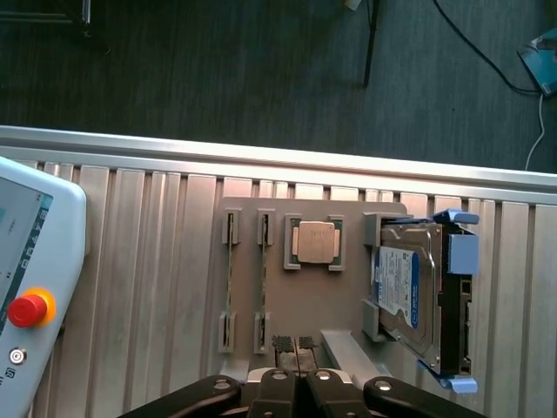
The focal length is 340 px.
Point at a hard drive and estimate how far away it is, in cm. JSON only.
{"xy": [422, 293], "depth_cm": 25.0}
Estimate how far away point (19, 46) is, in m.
1.204
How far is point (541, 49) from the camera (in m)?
1.301
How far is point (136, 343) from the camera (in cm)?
37.3
